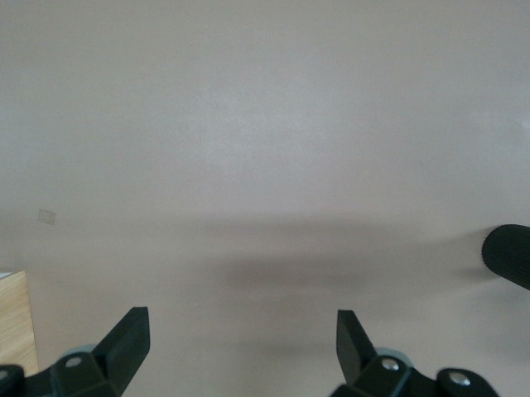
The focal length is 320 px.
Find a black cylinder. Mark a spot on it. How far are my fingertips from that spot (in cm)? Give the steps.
Where the fingertips would meet: at (245, 316), depth ≈ 16.4 cm
Black cylinder: at (507, 255), depth ≈ 50.5 cm
Ahead = object depth − fingertip depth = 50.5 − 16.4 = 34.1 cm
Right of the fingertips ≈ 39.3 cm
Down from the fingertips ≈ 3.0 cm
Straight-line distance = √(ahead² + right² + down²) = √(34.1² + 39.3² + 3.0²) = 52.1 cm
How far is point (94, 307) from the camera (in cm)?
57.1
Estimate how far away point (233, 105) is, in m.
0.533
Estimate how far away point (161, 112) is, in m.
0.535
